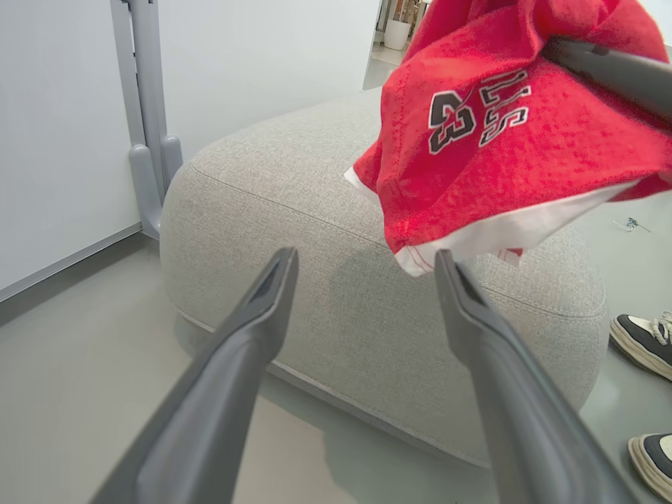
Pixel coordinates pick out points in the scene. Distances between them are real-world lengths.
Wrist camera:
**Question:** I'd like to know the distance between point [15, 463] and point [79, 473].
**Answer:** Point [15, 463] and point [79, 473] are 79 millimeters apart.

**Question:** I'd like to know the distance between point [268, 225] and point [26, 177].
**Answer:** Point [268, 225] and point [26, 177] are 392 millimeters apart.

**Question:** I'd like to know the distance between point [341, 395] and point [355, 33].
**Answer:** Point [341, 395] and point [355, 33] are 1184 millimeters apart.

